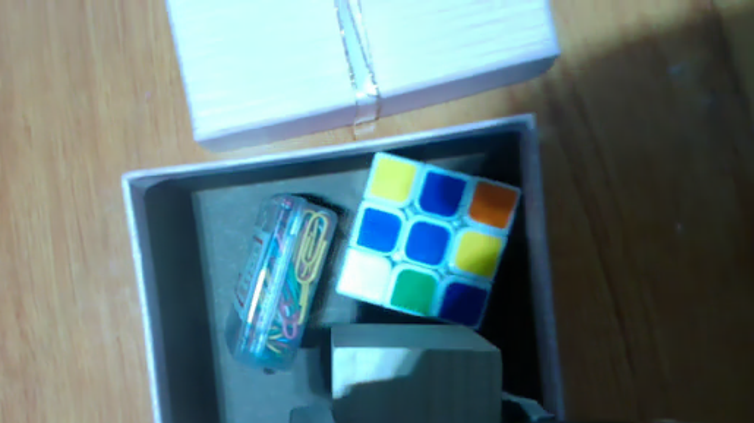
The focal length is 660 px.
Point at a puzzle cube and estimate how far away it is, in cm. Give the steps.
Position in the image: (434, 221)
Edges: (354, 219), (498, 260)
Span in pixels = sqrt((498 - 354)**2 + (260 - 219)**2) = 150 px
Real span ~ 5.4 cm
Depth = focal length * real span / span in pixels = 660 * 5.4 / 150 = 23.8 cm
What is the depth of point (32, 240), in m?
0.317
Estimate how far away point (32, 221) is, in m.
0.316
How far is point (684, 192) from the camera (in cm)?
29.2
